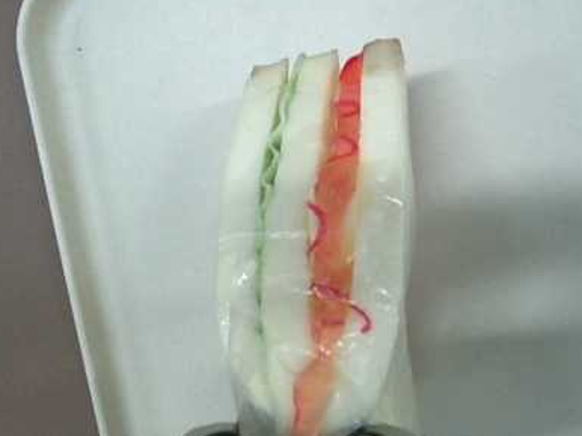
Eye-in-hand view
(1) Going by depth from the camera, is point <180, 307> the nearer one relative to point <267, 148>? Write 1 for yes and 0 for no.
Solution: 0
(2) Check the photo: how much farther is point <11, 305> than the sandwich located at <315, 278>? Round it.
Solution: around 12 cm
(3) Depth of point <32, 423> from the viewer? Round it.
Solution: around 26 cm
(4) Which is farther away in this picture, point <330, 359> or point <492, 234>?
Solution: point <492, 234>
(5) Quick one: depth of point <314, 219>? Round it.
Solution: around 15 cm
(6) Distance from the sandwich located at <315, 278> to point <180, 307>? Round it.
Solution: around 11 cm
